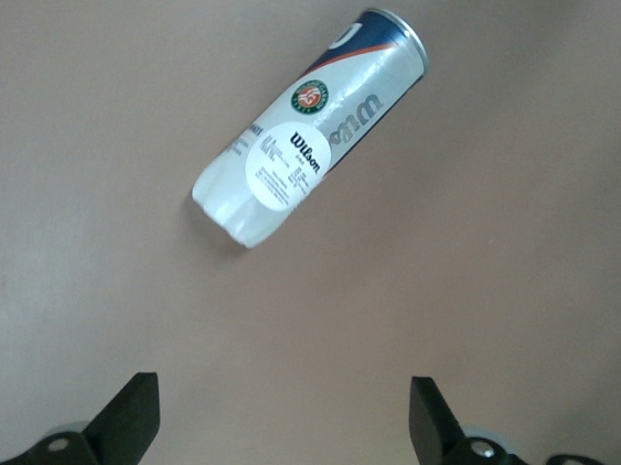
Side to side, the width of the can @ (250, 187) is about 7 cm.
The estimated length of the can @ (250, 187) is 21 cm.
